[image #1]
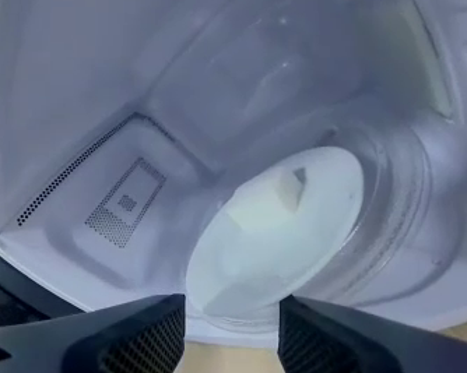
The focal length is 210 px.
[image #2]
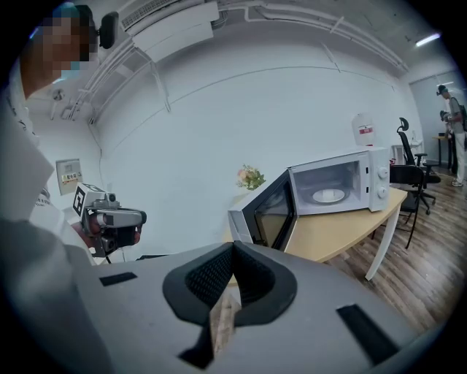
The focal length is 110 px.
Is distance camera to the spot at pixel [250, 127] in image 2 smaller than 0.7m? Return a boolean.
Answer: false
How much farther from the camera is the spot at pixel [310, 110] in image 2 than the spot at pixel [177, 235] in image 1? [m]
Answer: 0.729m
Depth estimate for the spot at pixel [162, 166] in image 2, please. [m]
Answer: 1.226m
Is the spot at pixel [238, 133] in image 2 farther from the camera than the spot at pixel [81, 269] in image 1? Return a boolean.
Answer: true
